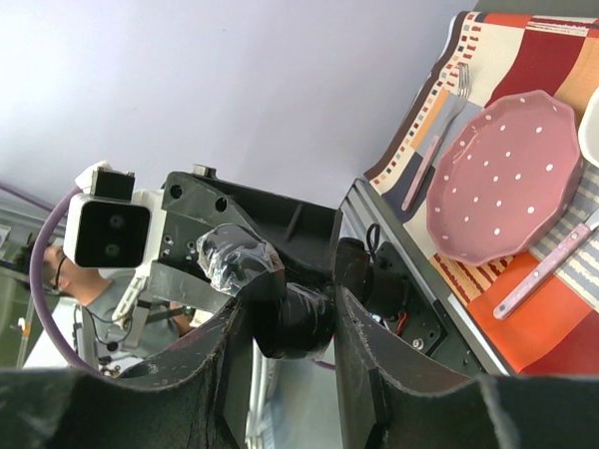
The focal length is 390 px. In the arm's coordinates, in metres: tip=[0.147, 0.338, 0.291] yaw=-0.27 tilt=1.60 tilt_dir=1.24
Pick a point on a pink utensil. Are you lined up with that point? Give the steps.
Pink utensil: pixel (546, 269)
Where the gripper would land if lowered vertically: (296, 295)
Error right in the picture ≈ -0.021 m, ignoring height (the point only appears right of the landing spot because of the viewpoint)
Error up in the picture ≈ 0.134 m
Picture right, in the arm's axes = (cos(yaw), sin(yaw)) = (cos(-0.27), sin(-0.27)) = (0.964, -0.267)
Picture up, in the arm's axes = (-sin(yaw), cos(yaw)) = (0.267, 0.964)
Move = error right · picture right + error up · picture up = -0.021 · (0.964, -0.267) + 0.134 · (0.267, 0.964) = (0.016, 0.135) m
New position = tip + move = (0.147, 0.338) + (0.016, 0.135) = (0.163, 0.473) m
Distance to move = √(0.016² + 0.135²) = 0.136 m
Lined up (within 0.02 m)? 0.136 ≥ 0.02, so no
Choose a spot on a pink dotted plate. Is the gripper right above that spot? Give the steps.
Pink dotted plate: pixel (506, 175)
Where the gripper would land if lowered vertically: (296, 295)
Error right in the picture ≈ -0.006 m, ignoring height (the point only appears right of the landing spot because of the viewpoint)
Error up in the picture ≈ 0.256 m
Picture right, in the arm's axes = (cos(yaw), sin(yaw)) = (cos(-0.27), sin(-0.27)) = (0.964, -0.267)
Picture up, in the arm's axes = (-sin(yaw), cos(yaw)) = (0.267, 0.964)
Move = error right · picture right + error up · picture up = -0.006 · (0.964, -0.267) + 0.256 · (0.267, 0.964) = (0.063, 0.248) m
New position = tip + move = (0.147, 0.338) + (0.063, 0.248) = (0.210, 0.586) m
Distance to move = √(0.063² + 0.248²) = 0.256 m
Lined up (within 0.02 m)? 0.256 ≥ 0.02, so no
